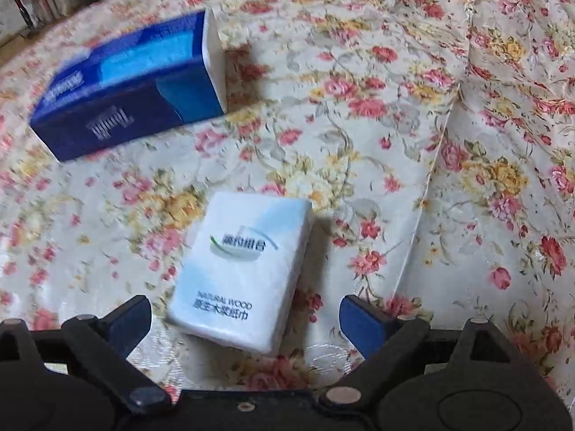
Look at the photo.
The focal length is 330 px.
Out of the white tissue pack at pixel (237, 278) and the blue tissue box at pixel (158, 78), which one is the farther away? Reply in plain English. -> The blue tissue box is deeper.
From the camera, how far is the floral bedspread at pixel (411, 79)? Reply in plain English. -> 0.223 m.
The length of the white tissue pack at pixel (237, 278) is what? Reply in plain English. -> Probably 0.070 m.
